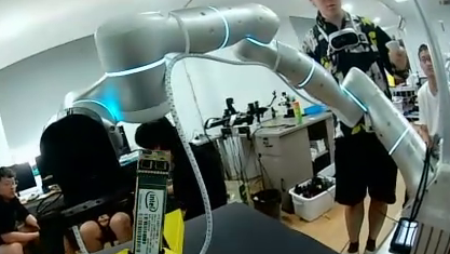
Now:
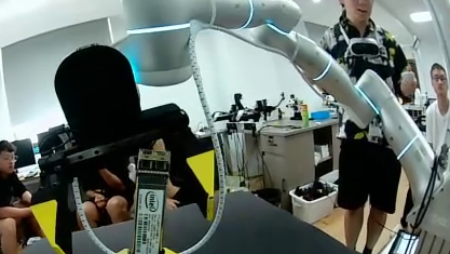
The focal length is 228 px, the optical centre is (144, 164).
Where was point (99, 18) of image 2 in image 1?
[86, 36]
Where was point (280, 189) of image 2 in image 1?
[279, 189]
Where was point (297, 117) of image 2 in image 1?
[290, 114]
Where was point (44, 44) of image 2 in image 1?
[35, 66]
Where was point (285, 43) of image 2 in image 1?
[266, 54]
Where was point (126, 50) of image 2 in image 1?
[105, 93]
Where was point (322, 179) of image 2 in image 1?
[320, 175]
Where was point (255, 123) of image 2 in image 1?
[249, 126]
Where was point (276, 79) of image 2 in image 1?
[266, 78]
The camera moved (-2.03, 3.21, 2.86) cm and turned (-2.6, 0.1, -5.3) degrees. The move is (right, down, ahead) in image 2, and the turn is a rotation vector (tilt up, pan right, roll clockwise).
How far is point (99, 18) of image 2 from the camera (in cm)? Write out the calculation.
Match in image 1: (86, 36)
Lens distortion: too large to triangulate
Depth ~ 253.0 cm
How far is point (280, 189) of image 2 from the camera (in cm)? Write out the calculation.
Match in image 1: (279, 189)
Lens distortion: too large to triangulate
Depth ~ 175.5 cm
